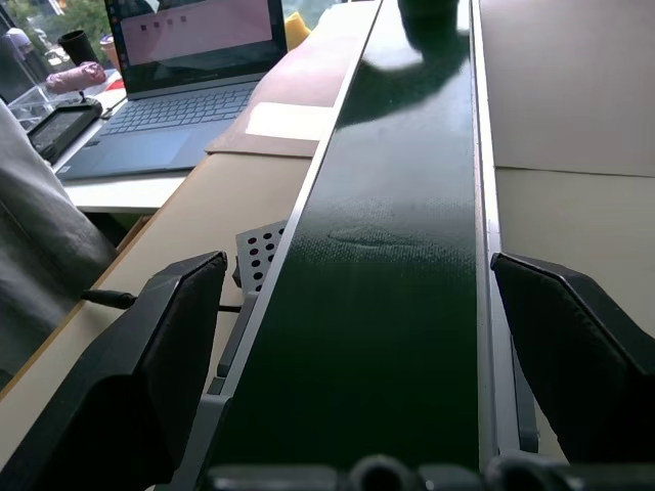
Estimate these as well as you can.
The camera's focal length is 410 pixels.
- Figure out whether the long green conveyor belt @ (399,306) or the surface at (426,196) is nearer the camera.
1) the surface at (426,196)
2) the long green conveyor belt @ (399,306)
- 2
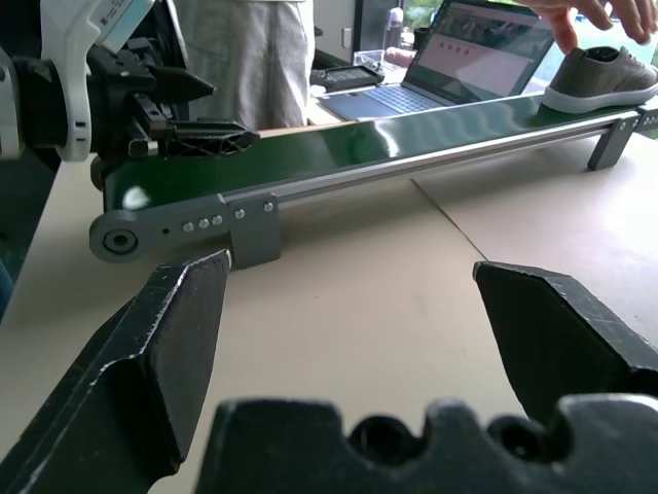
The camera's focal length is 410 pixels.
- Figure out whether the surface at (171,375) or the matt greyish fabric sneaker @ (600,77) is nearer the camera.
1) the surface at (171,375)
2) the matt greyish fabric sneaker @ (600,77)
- 1
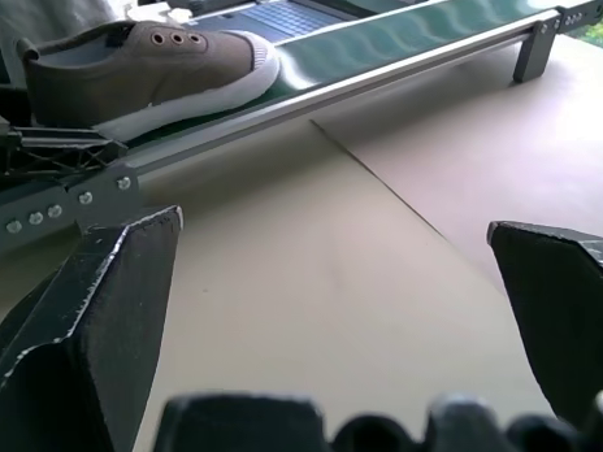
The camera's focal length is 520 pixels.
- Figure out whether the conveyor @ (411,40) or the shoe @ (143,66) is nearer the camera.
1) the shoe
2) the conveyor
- 1
